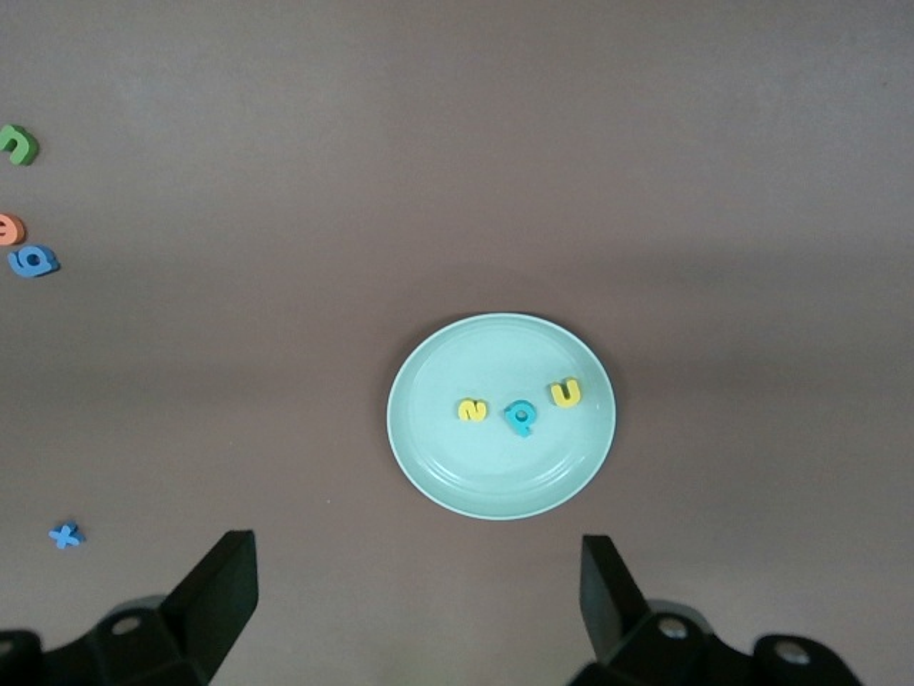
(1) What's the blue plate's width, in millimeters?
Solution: around 198 millimetres
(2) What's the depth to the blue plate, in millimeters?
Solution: around 517 millimetres
